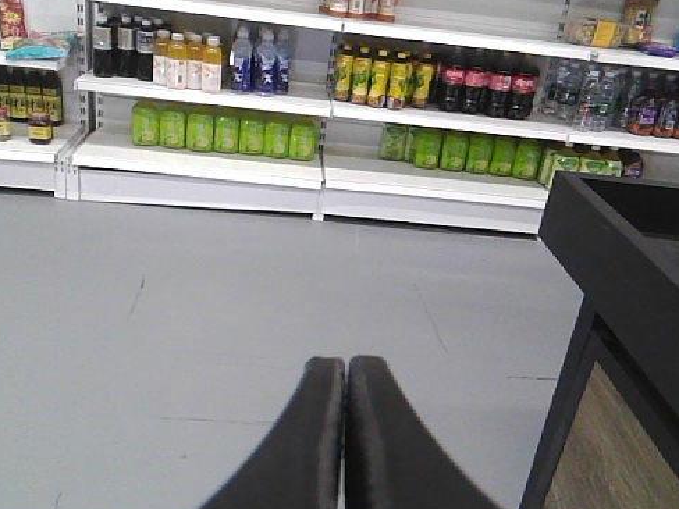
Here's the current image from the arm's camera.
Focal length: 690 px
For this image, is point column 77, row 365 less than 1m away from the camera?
Nope.
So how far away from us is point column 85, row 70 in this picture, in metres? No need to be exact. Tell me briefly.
2.7m, roughly.
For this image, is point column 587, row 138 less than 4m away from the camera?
Yep.
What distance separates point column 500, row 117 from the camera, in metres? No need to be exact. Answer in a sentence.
The depth is 2.7m.
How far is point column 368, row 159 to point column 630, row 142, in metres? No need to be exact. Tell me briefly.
About 1.0m, straight-line.
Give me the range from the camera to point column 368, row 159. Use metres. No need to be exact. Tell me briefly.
2.9m.
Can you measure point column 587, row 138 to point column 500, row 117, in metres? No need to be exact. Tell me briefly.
Around 0.3m.
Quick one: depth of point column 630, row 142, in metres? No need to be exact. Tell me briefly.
Somewhere near 2.6m.
